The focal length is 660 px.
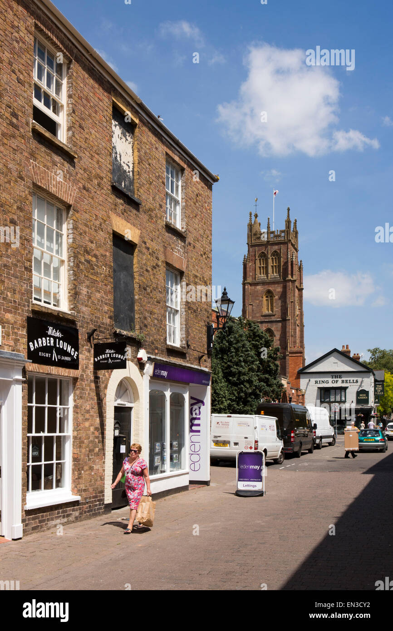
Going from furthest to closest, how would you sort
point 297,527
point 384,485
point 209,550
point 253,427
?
point 253,427 → point 384,485 → point 297,527 → point 209,550

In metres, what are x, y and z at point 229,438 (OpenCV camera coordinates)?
(1.25, 4.67, 25.16)

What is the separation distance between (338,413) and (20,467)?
6663cm

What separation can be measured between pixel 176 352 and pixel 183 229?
330 centimetres

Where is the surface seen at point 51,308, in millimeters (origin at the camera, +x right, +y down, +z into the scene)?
(-2447, -127, 11203)

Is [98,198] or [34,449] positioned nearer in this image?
[34,449]

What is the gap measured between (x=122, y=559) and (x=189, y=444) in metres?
9.75

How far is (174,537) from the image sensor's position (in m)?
10.6

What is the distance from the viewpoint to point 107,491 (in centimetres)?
1273

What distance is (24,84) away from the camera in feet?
35.1

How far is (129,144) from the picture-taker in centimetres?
1469

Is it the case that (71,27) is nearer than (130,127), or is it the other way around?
(71,27)

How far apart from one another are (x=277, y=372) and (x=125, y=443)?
1407 inches

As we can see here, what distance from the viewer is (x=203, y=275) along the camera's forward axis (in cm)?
1861

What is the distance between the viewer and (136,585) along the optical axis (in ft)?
24.1

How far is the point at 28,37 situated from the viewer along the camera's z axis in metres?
10.9

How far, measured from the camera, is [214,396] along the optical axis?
38688 mm

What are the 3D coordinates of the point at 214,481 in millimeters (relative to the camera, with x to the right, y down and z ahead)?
(541, 5008, 19984)

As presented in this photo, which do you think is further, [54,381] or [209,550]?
[54,381]

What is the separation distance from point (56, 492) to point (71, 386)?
1831mm

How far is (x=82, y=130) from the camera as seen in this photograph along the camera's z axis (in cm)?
1251

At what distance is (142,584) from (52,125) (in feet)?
26.5

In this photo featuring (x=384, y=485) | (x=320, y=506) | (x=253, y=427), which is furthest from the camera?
(x=253, y=427)
